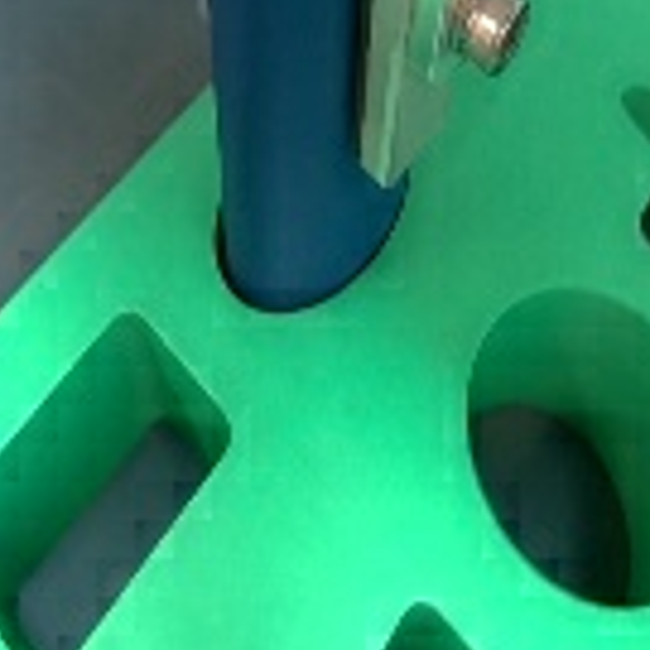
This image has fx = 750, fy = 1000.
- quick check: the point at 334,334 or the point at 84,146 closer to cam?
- The point at 334,334
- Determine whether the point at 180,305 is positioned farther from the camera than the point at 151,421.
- No
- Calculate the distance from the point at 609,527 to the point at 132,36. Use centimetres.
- 19.3 cm
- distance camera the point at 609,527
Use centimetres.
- 20.6 cm
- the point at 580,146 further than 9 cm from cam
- Yes
